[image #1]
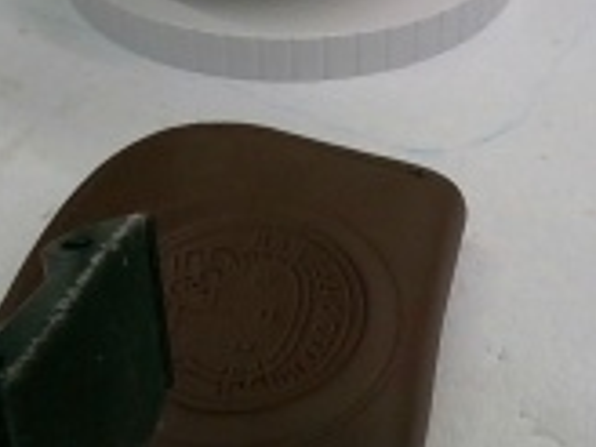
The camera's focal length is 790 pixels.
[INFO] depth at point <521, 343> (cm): 18
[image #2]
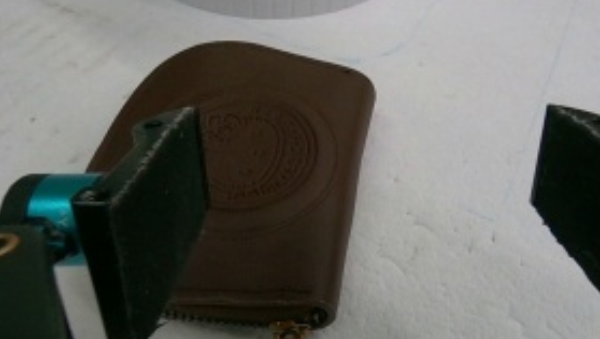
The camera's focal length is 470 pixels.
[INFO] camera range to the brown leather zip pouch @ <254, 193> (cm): 14
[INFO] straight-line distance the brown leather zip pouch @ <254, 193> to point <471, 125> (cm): 11
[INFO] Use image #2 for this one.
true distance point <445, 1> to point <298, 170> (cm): 17
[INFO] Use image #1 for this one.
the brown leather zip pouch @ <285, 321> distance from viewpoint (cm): 15
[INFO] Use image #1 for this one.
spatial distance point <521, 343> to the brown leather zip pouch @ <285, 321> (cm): 6
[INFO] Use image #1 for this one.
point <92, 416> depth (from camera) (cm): 8
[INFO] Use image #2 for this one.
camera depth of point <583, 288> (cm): 15
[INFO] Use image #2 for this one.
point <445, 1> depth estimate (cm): 26
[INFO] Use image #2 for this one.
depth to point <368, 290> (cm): 15
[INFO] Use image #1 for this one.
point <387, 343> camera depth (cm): 14
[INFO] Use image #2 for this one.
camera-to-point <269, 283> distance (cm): 13
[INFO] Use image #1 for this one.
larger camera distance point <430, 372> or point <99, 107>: point <99, 107>
